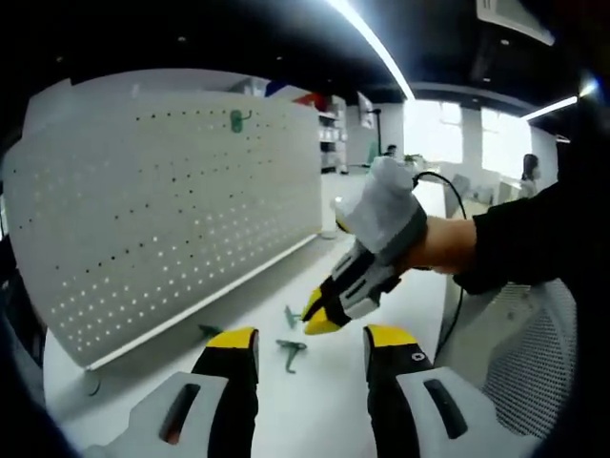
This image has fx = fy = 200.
estimated depth of the hook located at (291, 315) (centimeters): 29
the white pegboard located at (172, 211) camera depth (centimeters): 26
the spot at pixel (390, 231) camera range (centimeters): 16
